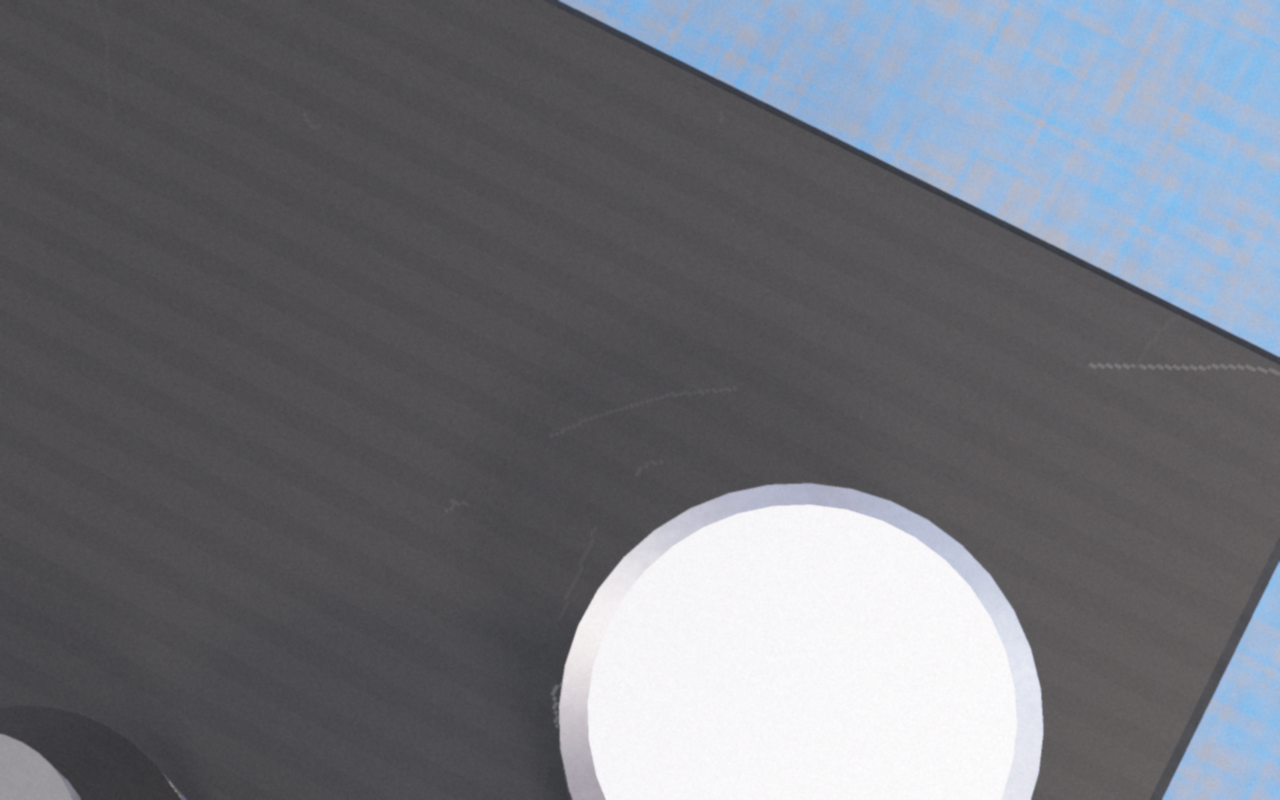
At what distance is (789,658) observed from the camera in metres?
0.481

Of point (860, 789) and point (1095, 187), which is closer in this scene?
point (860, 789)

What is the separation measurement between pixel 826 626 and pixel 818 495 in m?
0.019

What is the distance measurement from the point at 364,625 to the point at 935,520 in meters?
0.100

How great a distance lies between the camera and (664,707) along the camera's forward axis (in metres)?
0.480

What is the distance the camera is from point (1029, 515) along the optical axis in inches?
24.07

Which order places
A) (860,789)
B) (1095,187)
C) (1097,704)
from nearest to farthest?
(860,789), (1097,704), (1095,187)

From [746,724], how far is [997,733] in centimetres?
3.4

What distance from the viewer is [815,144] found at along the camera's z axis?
2.063ft

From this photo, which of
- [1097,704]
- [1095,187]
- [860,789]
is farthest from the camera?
[1095,187]

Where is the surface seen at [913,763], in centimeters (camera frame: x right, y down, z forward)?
(3.7, 4.9, 47.7)

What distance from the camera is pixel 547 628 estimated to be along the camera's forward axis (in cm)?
60.7

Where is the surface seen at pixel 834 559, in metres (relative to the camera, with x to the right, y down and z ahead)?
(0.027, 0.022, 0.485)

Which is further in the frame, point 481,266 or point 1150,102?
point 1150,102

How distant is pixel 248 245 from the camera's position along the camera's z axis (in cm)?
62.4

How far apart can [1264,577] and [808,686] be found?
0.154m

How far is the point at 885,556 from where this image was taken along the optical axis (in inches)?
19.09

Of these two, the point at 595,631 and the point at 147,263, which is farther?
the point at 147,263

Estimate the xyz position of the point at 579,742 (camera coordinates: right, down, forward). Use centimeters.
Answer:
(-0.8, 4.6, 48.0)

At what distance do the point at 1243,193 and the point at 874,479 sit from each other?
2.533 feet

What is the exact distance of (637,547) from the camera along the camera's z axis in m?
0.489

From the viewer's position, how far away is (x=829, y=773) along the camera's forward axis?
0.477m

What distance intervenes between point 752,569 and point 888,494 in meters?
0.131
